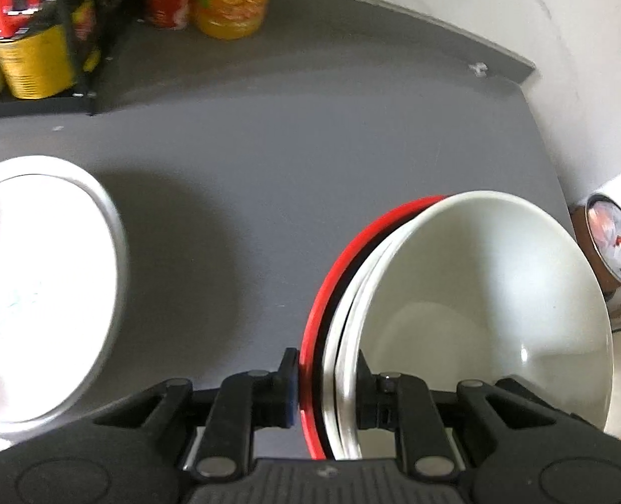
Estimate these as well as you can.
how far is the grey counter @ [279, 176] from the spot at [53, 90] in real life

~23.2 cm

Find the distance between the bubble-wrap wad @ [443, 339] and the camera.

no bubble-wrap wad visible

